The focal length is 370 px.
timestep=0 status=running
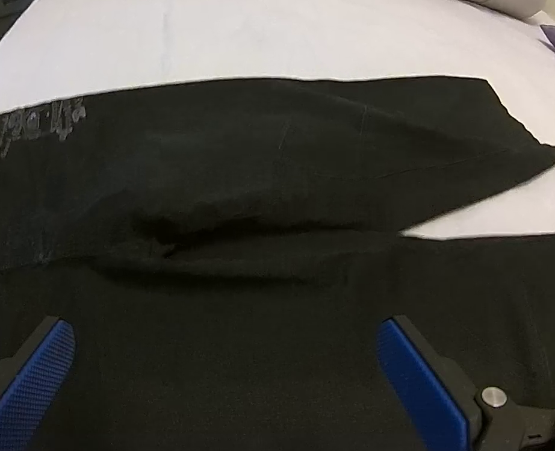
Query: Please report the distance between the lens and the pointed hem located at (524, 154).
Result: 320mm
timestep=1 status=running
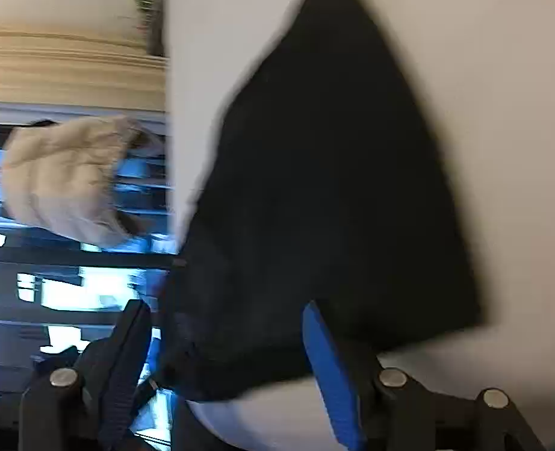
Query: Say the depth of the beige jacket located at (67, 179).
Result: 1238mm
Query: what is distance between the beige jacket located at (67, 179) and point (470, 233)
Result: 1409mm
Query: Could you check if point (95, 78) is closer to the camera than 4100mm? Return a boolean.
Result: True
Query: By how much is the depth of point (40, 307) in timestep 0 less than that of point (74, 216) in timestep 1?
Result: 1101mm
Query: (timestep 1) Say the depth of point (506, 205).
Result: 129mm
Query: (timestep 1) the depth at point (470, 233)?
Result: 145mm
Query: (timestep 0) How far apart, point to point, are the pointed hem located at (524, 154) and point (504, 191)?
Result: 70mm
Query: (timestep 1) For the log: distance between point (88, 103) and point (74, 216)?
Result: 718mm
